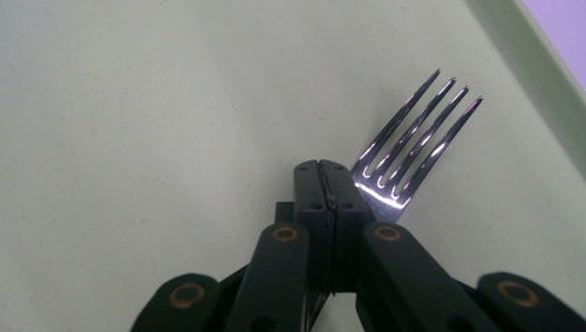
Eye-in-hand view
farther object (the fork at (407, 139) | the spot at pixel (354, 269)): the fork at (407, 139)
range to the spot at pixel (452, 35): 4.9 inches
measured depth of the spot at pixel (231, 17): 4.9 inches
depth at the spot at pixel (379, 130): 4.7 inches
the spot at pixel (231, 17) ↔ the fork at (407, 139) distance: 3.4 inches
